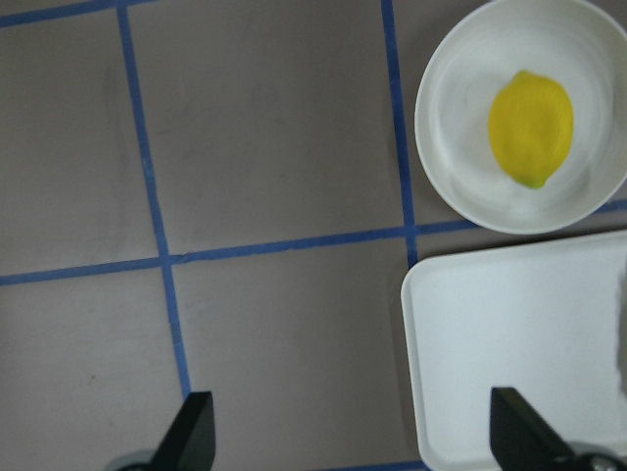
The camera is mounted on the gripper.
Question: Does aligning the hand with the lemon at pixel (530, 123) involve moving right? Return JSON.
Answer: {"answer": true}

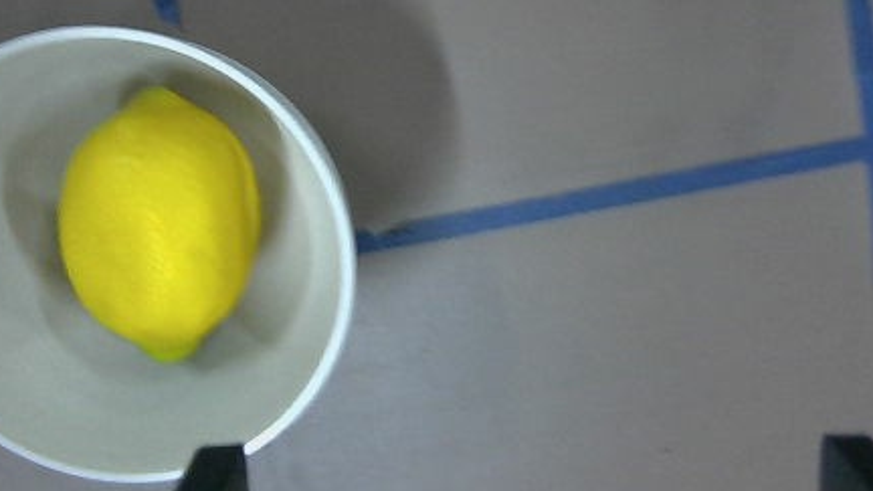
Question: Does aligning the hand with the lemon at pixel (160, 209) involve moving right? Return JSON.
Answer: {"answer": false}

